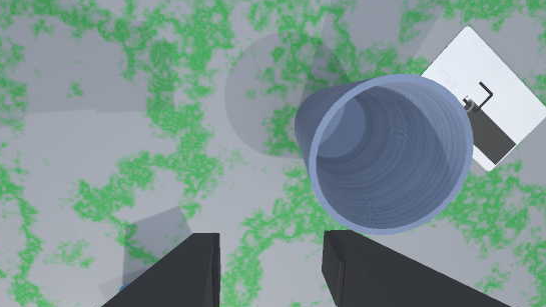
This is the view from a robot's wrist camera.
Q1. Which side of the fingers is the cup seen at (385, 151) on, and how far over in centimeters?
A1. 7.8 cm right.

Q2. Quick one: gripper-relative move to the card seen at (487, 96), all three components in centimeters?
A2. 15.7 cm right, then 2.2 cm up, then 15.2 cm forward.

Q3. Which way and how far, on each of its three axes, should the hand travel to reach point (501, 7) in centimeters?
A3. 15.6 cm right, then 7.6 cm up, then 15.4 cm forward.

